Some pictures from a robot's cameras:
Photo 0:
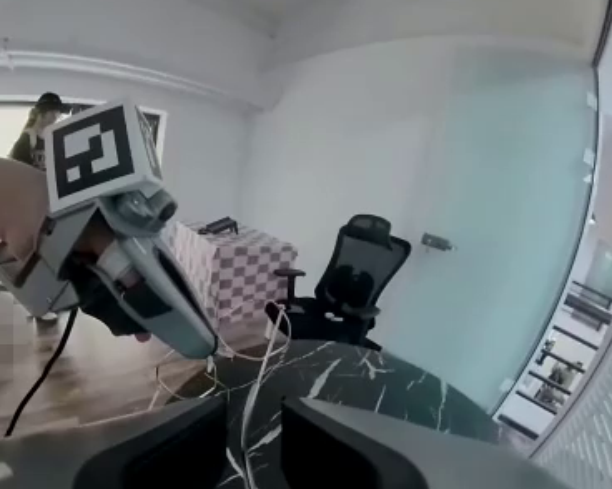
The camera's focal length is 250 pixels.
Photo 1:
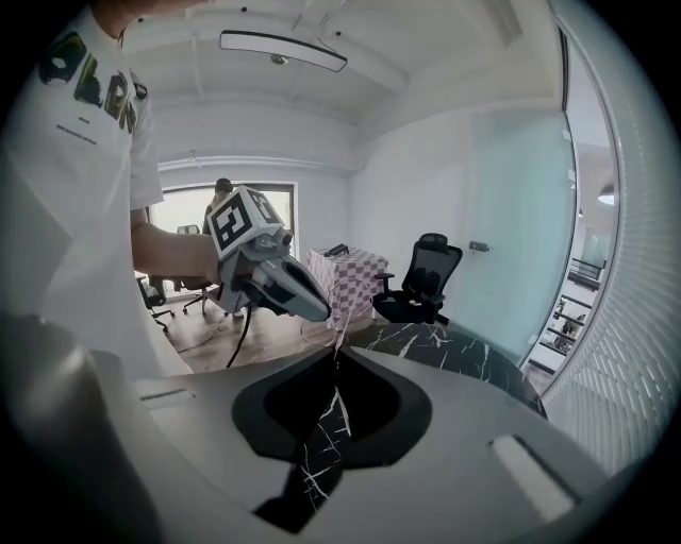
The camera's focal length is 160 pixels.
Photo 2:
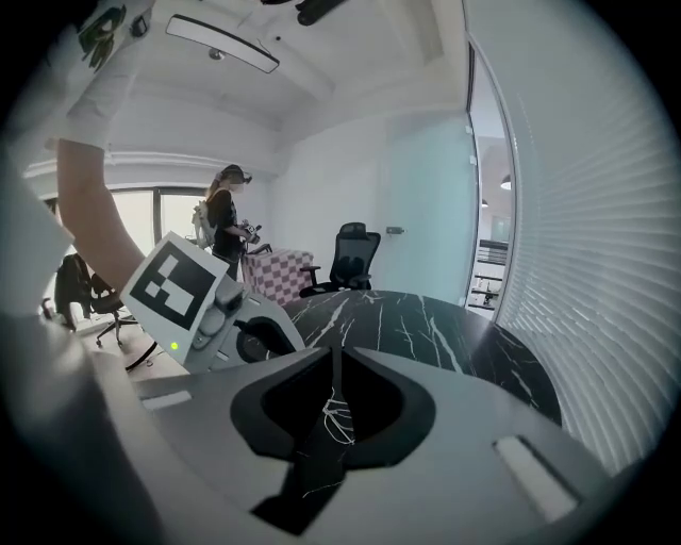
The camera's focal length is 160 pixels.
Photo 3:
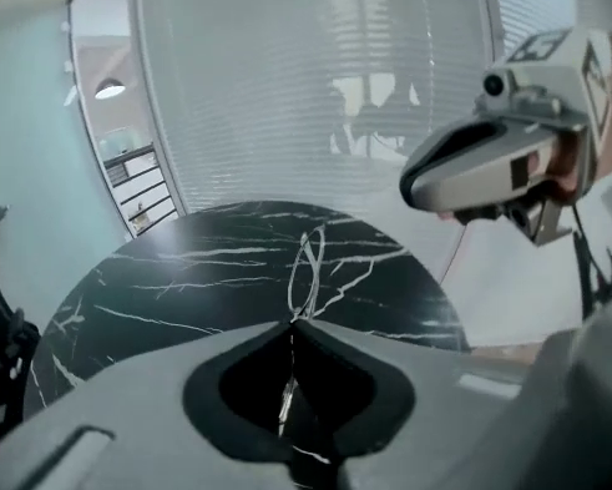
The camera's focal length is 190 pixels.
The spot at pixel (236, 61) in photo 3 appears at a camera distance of 1.2 ft.
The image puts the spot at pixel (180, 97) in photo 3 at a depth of 1.5 ft.
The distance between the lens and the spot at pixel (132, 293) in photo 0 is 0.4 ft.
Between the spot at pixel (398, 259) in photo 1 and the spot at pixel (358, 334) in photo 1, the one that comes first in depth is the spot at pixel (358, 334) in photo 1.
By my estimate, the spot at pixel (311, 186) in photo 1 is 8.9 ft from the camera.
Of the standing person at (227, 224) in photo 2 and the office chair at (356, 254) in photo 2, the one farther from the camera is the office chair.
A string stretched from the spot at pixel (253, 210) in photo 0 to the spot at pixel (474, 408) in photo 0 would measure 8.8 ft.
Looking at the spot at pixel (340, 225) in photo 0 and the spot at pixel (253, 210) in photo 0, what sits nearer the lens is the spot at pixel (340, 225) in photo 0.
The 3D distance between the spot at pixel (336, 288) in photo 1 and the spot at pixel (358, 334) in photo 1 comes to 2.9 ft.
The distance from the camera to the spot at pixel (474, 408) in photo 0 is 1.8 ft.
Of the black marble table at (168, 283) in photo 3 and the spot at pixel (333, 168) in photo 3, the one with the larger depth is the spot at pixel (333, 168) in photo 3.
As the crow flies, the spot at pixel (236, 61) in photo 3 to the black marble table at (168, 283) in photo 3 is 2.0 ft.
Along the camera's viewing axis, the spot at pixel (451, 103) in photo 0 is 5.0 ft out.
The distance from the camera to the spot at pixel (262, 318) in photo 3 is 0.8 ft.
